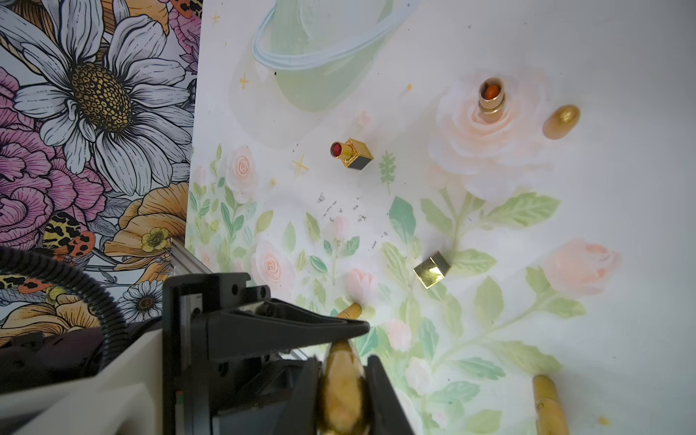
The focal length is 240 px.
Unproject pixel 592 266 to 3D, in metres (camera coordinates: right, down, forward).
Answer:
(0.215, 0.031, 0.208)

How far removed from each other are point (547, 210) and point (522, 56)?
5.17 inches

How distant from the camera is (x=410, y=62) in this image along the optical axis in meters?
0.271

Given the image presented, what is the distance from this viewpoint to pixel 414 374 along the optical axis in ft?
1.009

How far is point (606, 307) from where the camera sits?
8.12 inches

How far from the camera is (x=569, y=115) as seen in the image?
0.586ft

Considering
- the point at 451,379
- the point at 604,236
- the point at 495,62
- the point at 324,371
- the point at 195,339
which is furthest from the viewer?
the point at 451,379

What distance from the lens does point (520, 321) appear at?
24.1cm

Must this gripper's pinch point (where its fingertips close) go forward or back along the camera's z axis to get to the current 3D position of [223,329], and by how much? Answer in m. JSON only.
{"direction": "forward", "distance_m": 0.026}

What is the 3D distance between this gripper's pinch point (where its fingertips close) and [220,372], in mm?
72

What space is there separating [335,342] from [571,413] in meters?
0.265

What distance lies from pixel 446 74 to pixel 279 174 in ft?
0.868

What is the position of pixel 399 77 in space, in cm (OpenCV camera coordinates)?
(6.6, -16.0, 27.9)

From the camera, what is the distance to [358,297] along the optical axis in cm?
34.0

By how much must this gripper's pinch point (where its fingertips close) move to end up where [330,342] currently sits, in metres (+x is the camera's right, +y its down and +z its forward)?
(-0.007, 0.006, 0.034)

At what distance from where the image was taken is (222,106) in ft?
1.495

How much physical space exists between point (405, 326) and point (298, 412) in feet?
0.875

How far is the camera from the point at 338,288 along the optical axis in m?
0.358

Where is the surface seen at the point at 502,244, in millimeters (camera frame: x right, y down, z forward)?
(160, 16, 242)

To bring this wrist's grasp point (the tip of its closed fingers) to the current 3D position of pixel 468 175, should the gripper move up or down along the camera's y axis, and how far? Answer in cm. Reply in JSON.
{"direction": "up", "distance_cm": 10.1}

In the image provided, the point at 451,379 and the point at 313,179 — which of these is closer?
the point at 451,379

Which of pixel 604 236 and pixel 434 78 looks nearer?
pixel 604 236

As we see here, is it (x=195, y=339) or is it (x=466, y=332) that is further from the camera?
(x=466, y=332)

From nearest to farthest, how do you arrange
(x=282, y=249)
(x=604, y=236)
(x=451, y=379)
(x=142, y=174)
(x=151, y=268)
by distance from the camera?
(x=604, y=236) < (x=451, y=379) < (x=282, y=249) < (x=142, y=174) < (x=151, y=268)

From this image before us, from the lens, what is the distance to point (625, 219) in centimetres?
19.5

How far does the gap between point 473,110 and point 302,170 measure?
233 mm

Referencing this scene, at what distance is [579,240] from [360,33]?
1.011 ft
